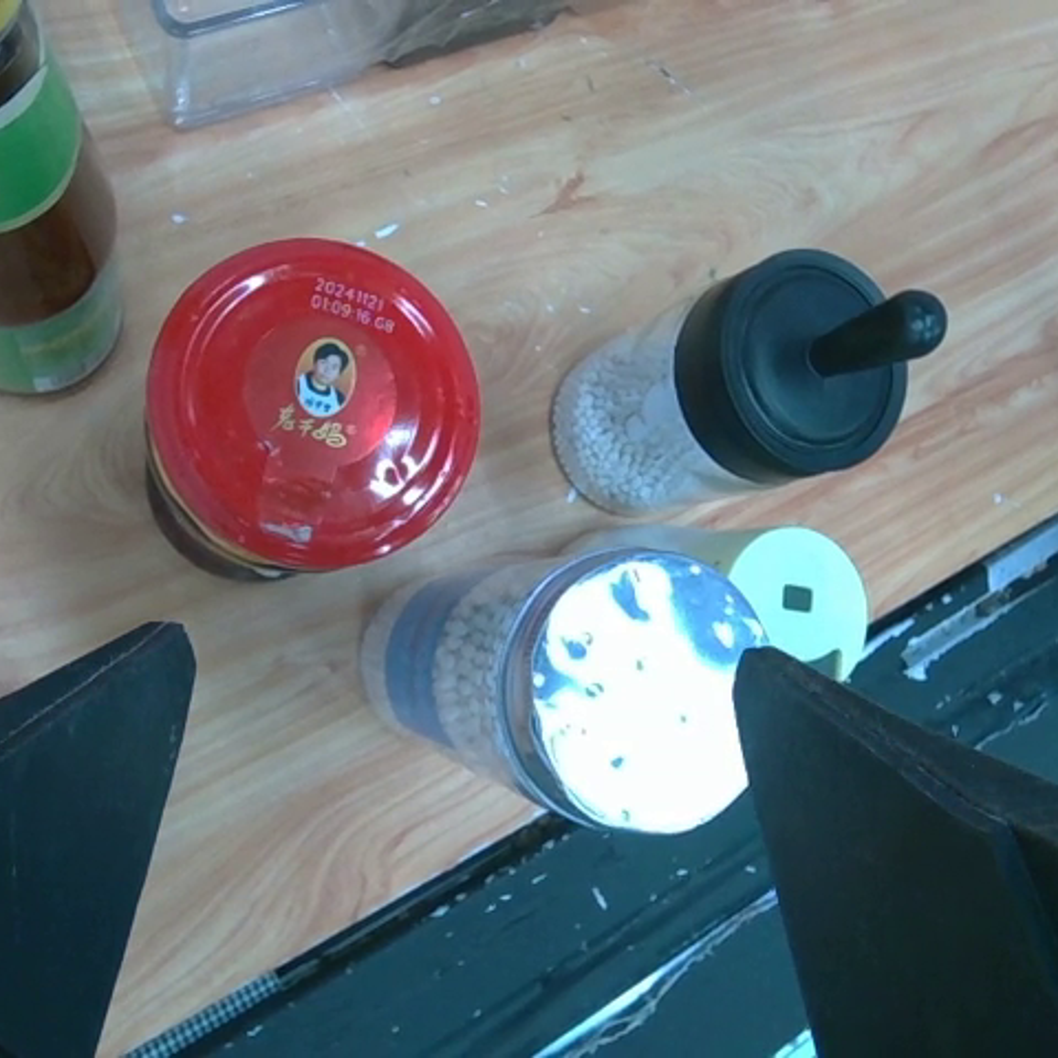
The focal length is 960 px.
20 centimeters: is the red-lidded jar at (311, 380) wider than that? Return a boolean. False
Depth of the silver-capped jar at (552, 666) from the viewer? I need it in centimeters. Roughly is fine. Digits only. 18
